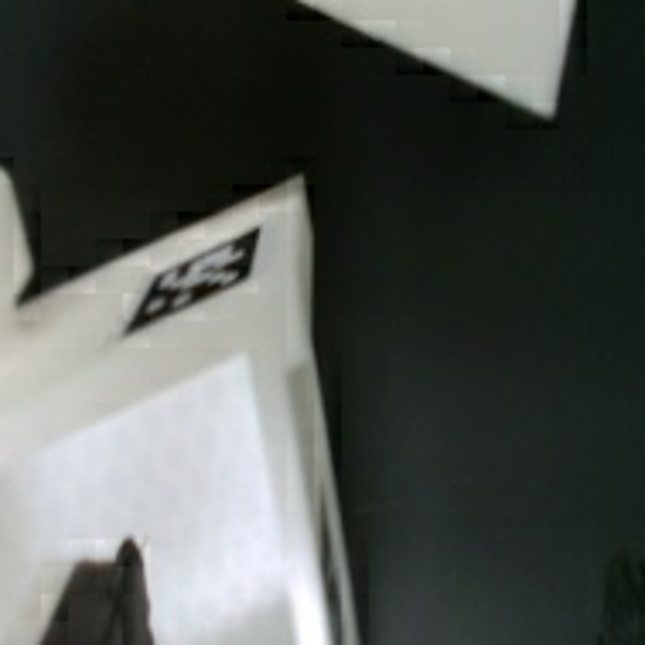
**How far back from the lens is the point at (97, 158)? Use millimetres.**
roughly 114 mm

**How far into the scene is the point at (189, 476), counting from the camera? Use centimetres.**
roughly 12.6 cm

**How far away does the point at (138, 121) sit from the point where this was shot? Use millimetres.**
roughly 113 mm

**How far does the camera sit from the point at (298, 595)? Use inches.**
roughly 3.3 in

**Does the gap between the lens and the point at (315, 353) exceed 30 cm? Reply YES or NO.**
NO

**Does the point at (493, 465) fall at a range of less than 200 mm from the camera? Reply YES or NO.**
YES

